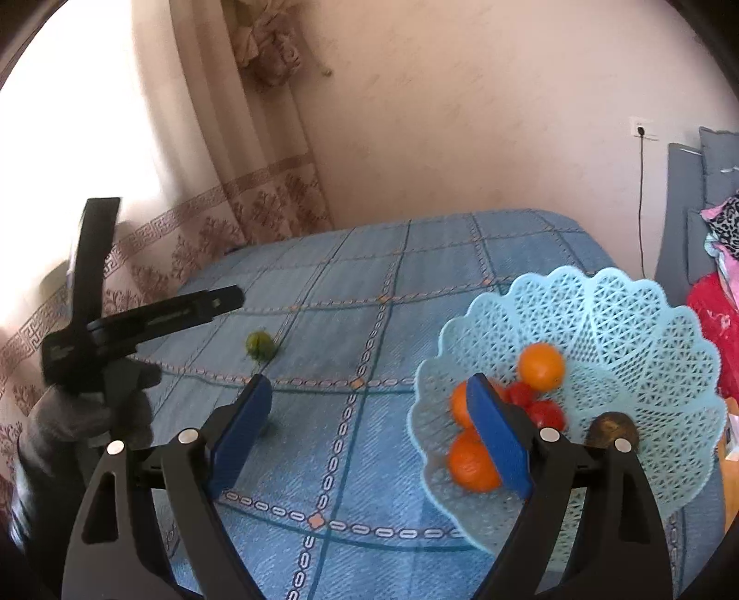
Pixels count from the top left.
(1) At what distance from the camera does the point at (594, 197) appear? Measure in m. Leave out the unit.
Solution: 0.87
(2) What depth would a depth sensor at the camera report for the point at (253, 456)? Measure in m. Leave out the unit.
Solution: 0.21
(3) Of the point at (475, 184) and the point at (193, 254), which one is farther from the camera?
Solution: point at (475, 184)
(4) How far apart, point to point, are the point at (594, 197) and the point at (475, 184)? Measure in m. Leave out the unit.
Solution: 0.57
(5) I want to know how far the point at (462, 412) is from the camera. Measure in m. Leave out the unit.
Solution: 0.16
